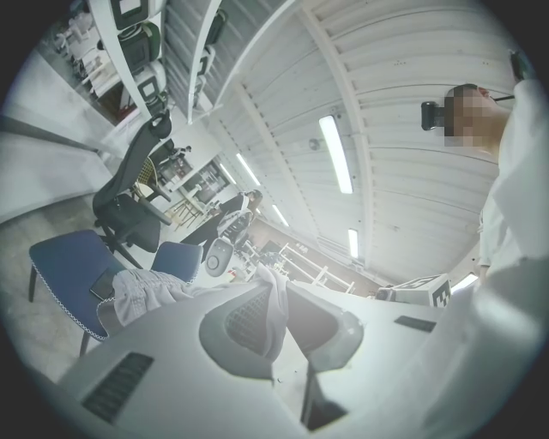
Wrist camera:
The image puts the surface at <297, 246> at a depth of 4.81 m.
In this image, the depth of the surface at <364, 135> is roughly 1.31 m.
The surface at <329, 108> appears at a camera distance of 1.41 m.
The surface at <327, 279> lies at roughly 3.84 m from the camera.
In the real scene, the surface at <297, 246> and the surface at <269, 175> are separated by 2.78 m, point to point.
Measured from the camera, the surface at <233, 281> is 2.48 m away.
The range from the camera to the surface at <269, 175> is 4.06 m.
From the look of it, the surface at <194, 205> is 2.24 m from the camera.
